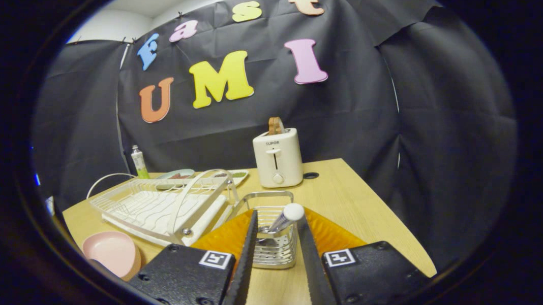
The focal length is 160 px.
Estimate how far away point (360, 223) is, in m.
0.223
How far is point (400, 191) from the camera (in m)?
0.687
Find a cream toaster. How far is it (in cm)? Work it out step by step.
Position in the image: (277, 158)
Opposite edges: (255, 160), (300, 153)
Apparent size = √((300 − 255)² + (160 − 153)²) = 46 px
Actual size ≈ 12.1 cm
Distance from the camera = focal length × actual size / apparent size = 160 × 12.1 / 46 = 42.1 cm
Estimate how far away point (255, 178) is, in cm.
54.5
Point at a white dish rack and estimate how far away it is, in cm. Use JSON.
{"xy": [160, 206], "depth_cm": 33.6}
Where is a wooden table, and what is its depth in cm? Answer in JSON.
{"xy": [349, 203], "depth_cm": 29.4}
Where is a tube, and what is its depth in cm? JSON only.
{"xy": [139, 161], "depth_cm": 55.6}
